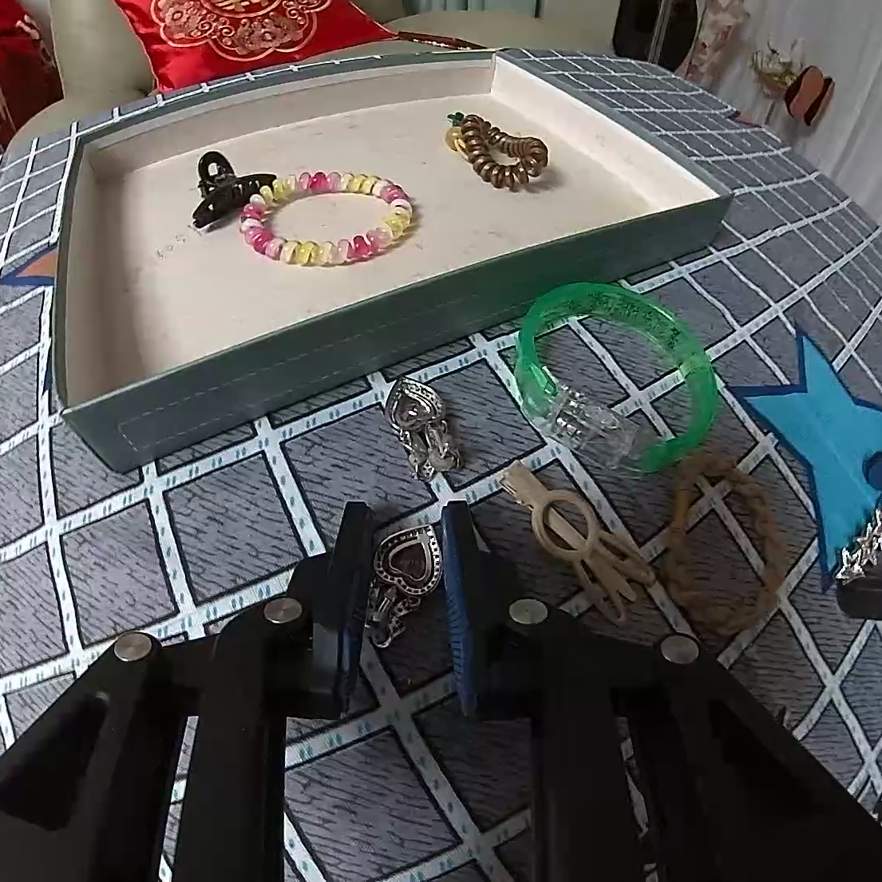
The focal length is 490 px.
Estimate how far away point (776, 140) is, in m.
0.364
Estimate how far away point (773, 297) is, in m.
0.202
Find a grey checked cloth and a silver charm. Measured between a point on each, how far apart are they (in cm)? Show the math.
Grey checked cloth: pixel (82, 562), depth: about 11.6 cm
Silver charm: pixel (421, 424), depth: about 14.5 cm
Gap in the image plane: about 10.8 cm
Depth gap = 14.5 - 11.6 = 2.9 cm
Straight-line distance = sqrt(gap in the image plane^2 + depth gap^2) = sqrt(10.8^2 + 2.9^2) = 11.2 cm
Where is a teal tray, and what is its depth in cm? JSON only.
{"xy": [404, 332], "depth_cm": 15.1}
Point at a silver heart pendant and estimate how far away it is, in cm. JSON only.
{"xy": [404, 565], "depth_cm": 12.2}
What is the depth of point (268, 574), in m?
0.121
